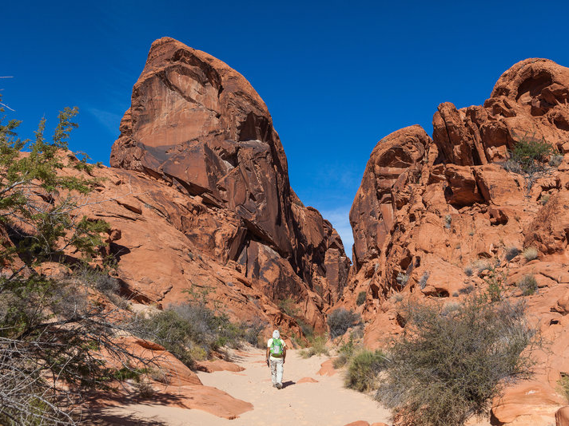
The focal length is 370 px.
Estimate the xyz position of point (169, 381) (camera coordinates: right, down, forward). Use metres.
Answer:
(-2.15, 3.15, 6.89)

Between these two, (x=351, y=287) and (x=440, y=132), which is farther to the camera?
(x=351, y=287)

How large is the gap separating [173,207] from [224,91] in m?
15.0

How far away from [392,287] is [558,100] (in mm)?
11772

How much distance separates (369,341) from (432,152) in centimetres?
1497

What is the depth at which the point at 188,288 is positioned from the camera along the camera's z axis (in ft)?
74.7

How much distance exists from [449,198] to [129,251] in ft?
59.9

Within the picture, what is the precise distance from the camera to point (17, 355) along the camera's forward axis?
172 inches

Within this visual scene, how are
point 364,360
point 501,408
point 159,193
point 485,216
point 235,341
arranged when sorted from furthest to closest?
point 159,193, point 235,341, point 485,216, point 364,360, point 501,408

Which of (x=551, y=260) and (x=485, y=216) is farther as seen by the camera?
(x=485, y=216)

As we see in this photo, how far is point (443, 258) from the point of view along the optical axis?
15.4 m

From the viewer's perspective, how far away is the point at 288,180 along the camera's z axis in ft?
156

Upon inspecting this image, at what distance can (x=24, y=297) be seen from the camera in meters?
4.90

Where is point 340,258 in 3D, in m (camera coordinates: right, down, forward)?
(9.15, 7.58, 60.87)

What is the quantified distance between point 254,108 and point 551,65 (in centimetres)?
2644

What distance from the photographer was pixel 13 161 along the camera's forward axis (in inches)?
202

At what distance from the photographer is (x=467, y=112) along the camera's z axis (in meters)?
19.6

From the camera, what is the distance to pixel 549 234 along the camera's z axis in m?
11.2

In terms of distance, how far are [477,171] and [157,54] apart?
34.9m

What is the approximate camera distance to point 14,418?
296cm

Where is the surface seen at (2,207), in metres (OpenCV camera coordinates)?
(-3.42, -0.07, 4.50)

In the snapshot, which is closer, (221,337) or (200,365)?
(200,365)

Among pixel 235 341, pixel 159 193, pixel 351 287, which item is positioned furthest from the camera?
pixel 351 287
